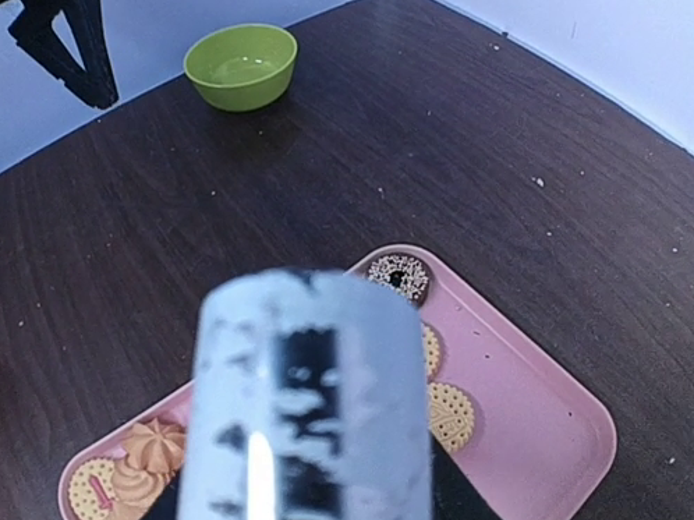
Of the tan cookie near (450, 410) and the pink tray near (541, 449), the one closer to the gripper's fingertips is the tan cookie.
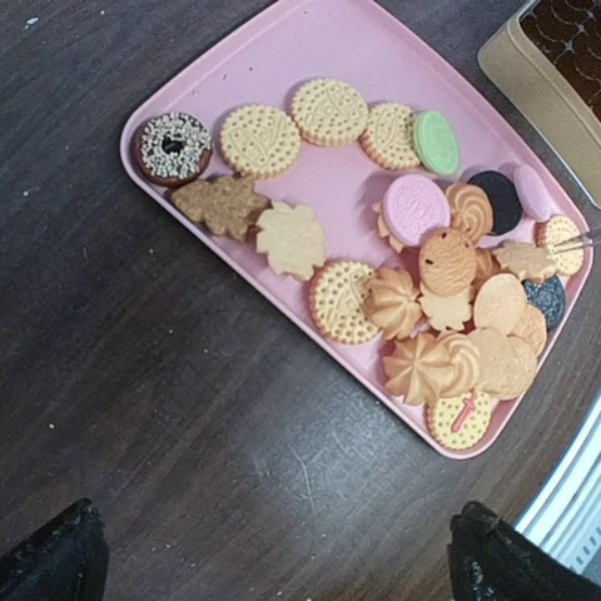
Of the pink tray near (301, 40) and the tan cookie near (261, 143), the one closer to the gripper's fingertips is the tan cookie.
